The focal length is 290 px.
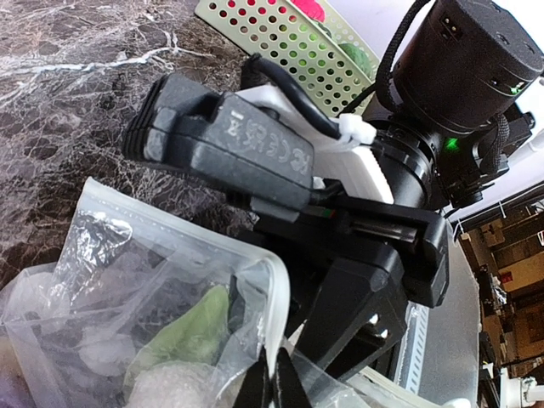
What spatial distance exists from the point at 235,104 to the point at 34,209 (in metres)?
0.121

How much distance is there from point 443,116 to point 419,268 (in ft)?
0.232

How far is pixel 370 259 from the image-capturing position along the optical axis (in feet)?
0.312

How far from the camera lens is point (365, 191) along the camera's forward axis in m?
0.111

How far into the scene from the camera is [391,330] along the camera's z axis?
0.377 ft

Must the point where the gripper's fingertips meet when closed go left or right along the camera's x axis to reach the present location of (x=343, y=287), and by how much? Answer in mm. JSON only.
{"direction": "right", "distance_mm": 25}

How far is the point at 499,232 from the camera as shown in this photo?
3705 mm

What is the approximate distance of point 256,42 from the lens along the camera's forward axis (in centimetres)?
29.2

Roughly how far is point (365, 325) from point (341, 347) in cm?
2.2

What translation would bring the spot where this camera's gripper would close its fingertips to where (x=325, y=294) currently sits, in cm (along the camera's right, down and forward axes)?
(1.9, -2.2, 0.7)

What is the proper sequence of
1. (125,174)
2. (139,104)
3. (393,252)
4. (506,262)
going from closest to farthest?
1. (393,252)
2. (125,174)
3. (139,104)
4. (506,262)

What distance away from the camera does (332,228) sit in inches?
4.45

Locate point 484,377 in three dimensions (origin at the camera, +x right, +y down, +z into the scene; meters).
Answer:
(0.519, 0.408, 0.467)

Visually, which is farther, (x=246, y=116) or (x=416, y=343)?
(x=416, y=343)

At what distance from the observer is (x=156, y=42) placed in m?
0.217

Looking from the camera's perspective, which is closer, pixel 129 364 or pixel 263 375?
pixel 263 375

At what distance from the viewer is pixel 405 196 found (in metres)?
0.125

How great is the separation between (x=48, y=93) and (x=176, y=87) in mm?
139

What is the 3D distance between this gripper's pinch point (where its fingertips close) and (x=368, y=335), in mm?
52

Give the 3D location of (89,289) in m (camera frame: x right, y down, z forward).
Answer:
(-0.087, 0.042, 0.123)

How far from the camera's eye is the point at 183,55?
0.233 meters

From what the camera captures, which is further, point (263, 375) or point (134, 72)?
point (134, 72)

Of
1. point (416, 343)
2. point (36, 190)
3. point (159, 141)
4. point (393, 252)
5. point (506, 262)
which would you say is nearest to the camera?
point (159, 141)

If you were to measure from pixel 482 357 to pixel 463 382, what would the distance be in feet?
0.791

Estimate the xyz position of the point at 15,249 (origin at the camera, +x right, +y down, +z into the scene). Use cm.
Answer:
(-11.7, 2.1, 10.1)

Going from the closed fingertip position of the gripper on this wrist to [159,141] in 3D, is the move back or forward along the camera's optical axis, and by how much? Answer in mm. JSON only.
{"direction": "back", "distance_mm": 29}

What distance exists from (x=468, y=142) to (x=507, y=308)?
166.58 inches
